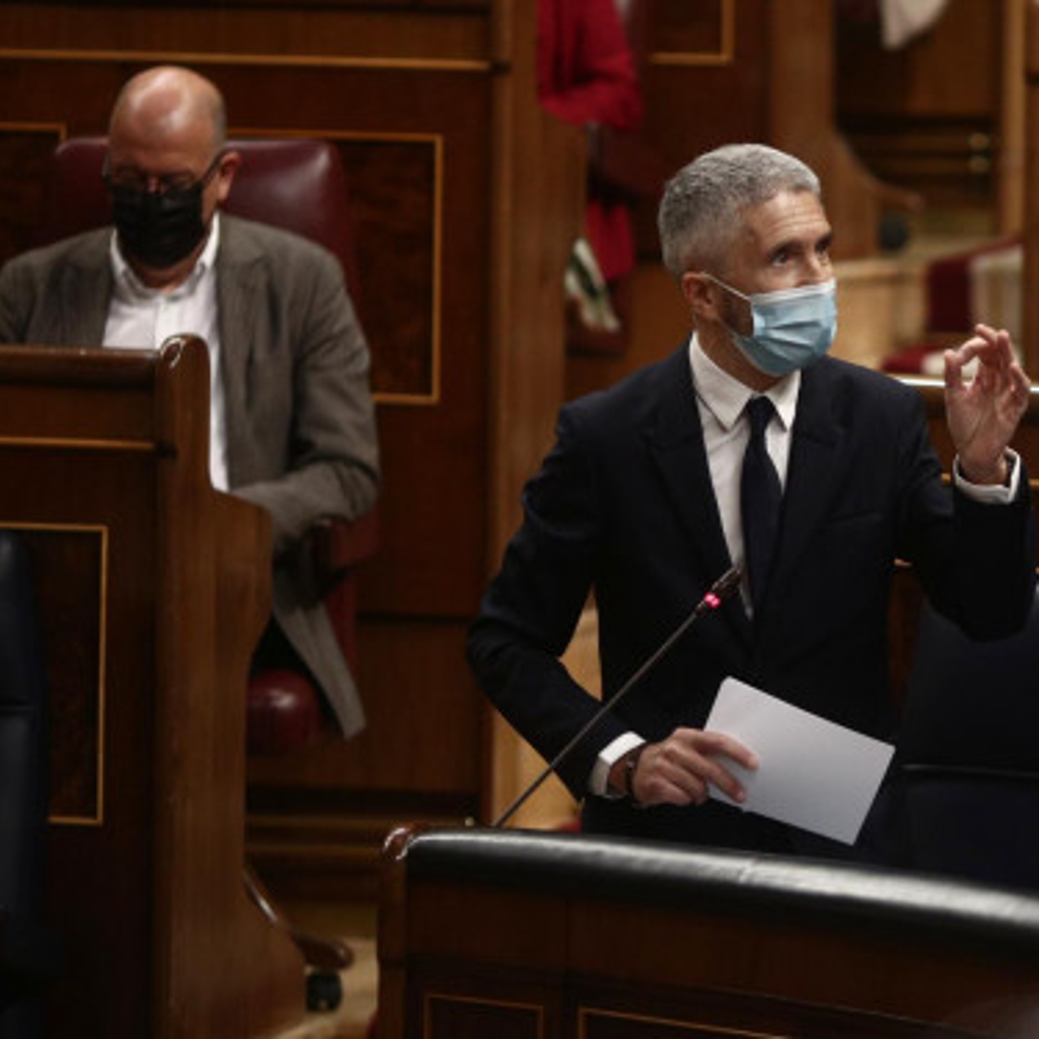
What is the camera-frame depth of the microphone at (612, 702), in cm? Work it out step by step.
Opposite edges: (740, 569), (499, 827)
Real size parallel to the image plane ≈ 34.6 cm
Size in the image = √((740 − 499)² + (827 − 569)²) = 353 px
Focal length ≈ 11360 px
Distance from the camera = focal length × real size / size in the image = 11360 × 34.6 / 353 = 1113.5 cm
